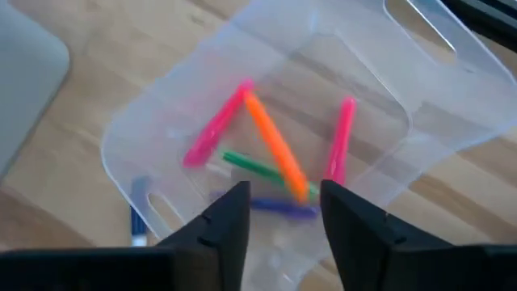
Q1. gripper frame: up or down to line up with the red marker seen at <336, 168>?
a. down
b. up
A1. a

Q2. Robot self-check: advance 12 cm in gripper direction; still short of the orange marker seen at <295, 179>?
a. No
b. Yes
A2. a

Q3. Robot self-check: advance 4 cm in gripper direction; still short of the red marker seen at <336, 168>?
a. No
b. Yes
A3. b

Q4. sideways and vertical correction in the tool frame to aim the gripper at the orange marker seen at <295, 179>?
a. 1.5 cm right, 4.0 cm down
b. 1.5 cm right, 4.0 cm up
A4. a

